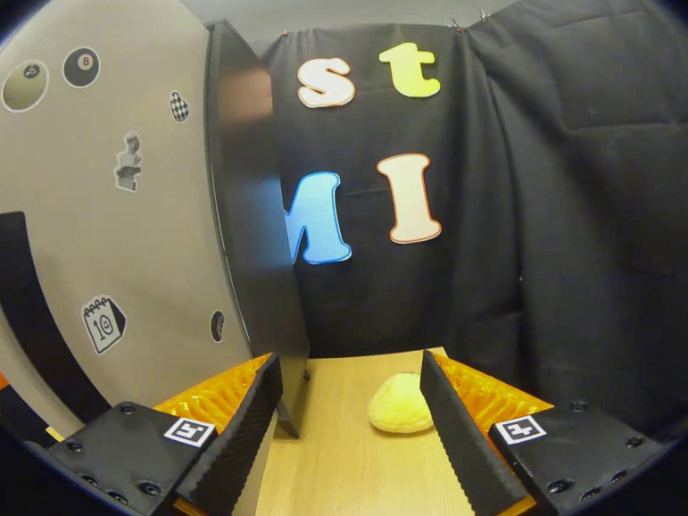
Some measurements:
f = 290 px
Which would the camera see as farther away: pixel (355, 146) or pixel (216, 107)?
pixel (355, 146)

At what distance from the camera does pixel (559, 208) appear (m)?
0.584 meters

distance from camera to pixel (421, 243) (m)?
0.905 meters

